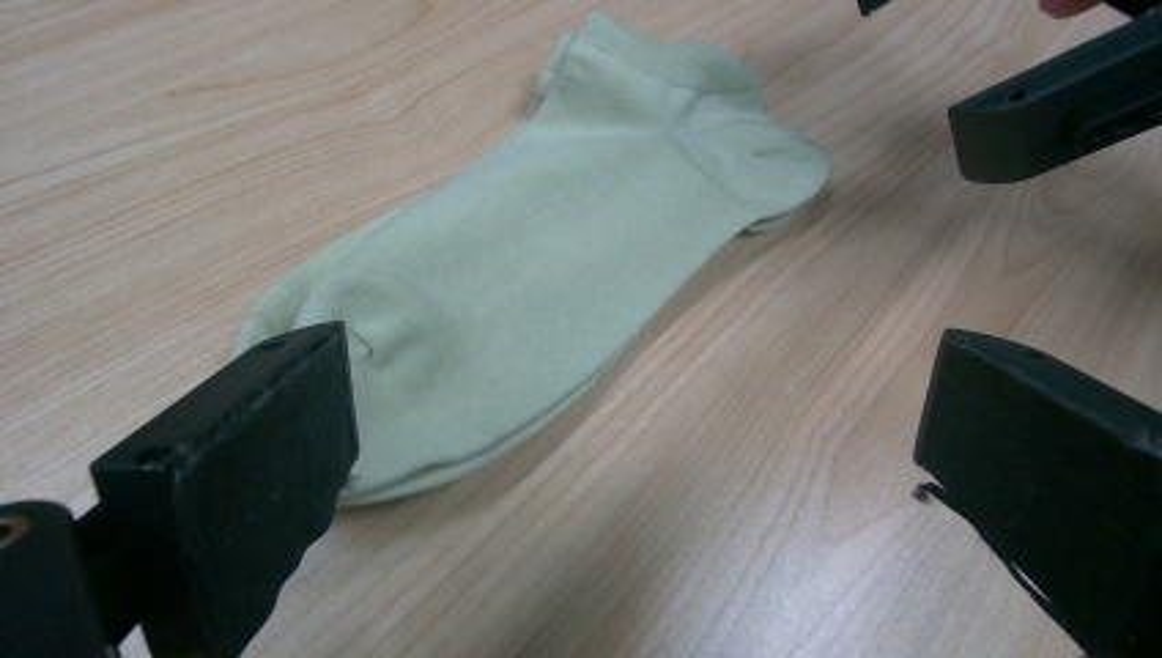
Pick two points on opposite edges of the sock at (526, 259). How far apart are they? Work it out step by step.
Real size: about 6.7 cm
Opposite edges: (456, 178), (609, 357)
Size in the image = sqrt((609 - 456)^2 + (357 - 178)^2) = 235 px
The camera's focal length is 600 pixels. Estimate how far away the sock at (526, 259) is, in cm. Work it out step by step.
Distance = focal length * real size / size in the image = 600 * 6.7 / 235 = 17.1 cm
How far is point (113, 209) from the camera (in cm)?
16.1
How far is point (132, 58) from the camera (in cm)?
19.1
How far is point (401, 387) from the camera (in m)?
0.143
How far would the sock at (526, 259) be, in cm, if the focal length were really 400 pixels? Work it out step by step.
Distance = focal length * real size / size in the image = 400 * 6.7 / 235 = 11.4 cm
